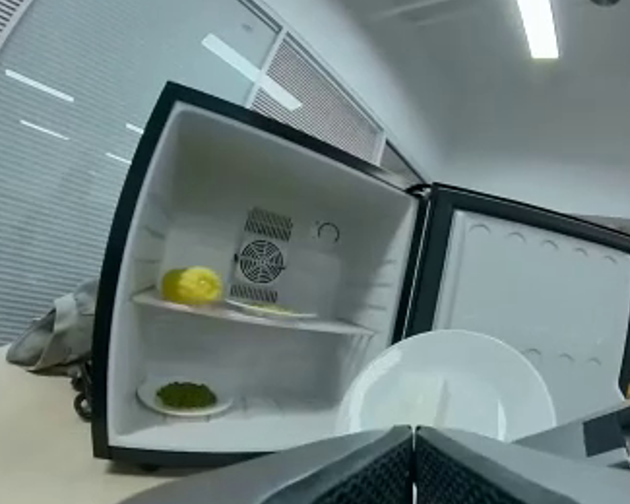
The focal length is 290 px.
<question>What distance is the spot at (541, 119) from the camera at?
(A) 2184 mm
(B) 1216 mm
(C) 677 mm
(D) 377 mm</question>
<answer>(A)</answer>
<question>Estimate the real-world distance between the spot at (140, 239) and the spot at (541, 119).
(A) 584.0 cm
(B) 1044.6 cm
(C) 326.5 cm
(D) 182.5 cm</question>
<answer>(C)</answer>
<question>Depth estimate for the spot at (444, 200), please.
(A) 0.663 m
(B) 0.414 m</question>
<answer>(B)</answer>
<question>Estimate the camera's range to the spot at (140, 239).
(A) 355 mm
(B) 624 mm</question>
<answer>(A)</answer>
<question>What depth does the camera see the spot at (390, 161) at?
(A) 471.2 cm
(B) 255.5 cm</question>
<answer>(B)</answer>
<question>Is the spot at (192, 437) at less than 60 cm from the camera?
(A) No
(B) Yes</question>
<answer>(B)</answer>
